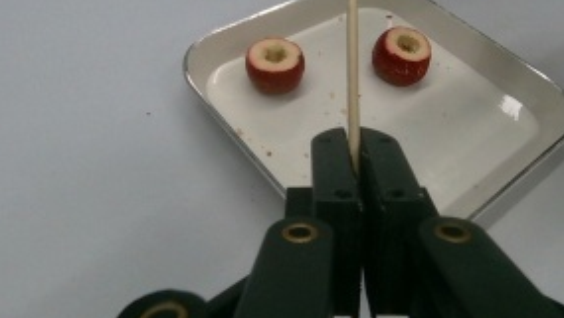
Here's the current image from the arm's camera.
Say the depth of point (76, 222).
~6.9 in.

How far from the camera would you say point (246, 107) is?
~8.3 in.

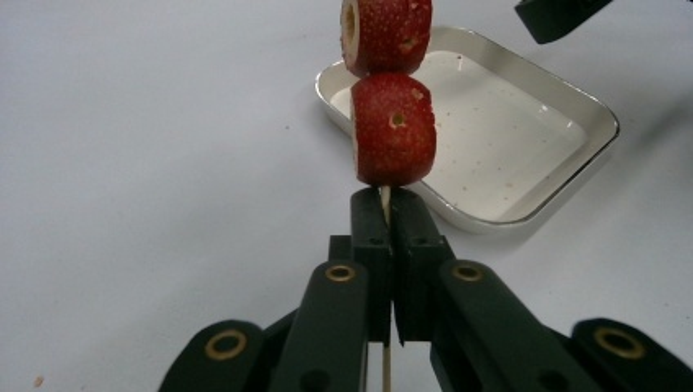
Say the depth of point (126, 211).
~6.7 in.

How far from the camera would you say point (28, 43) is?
~9.9 in.

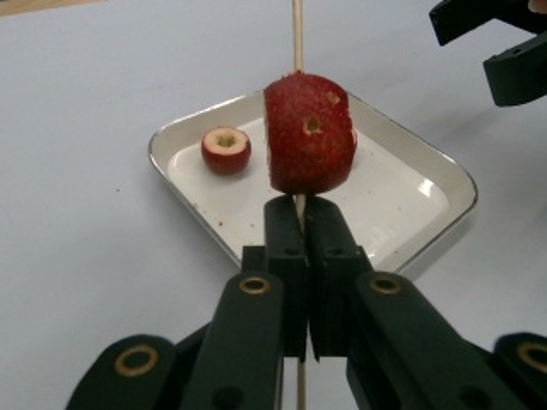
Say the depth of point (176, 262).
~7.1 in.

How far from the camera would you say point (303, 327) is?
~3.0 in.

